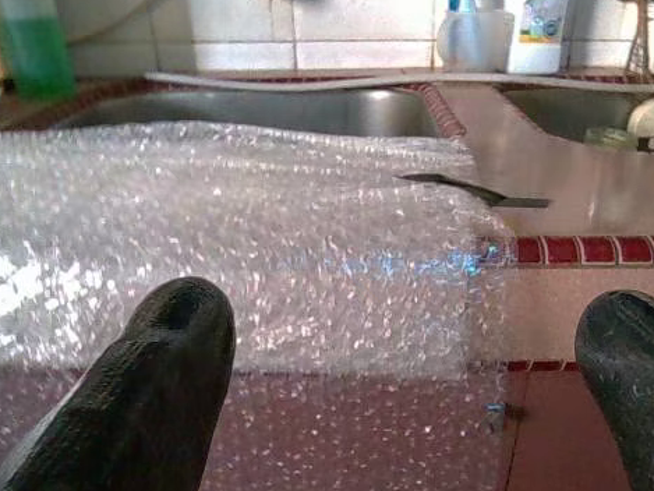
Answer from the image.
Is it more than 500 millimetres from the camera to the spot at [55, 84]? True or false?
True.

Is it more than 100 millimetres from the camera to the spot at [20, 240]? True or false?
True.

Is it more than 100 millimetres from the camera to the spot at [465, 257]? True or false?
True.

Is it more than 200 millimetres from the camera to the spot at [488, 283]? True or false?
True.

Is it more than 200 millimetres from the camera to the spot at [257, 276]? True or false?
True.

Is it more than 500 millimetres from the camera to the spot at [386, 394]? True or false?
False.

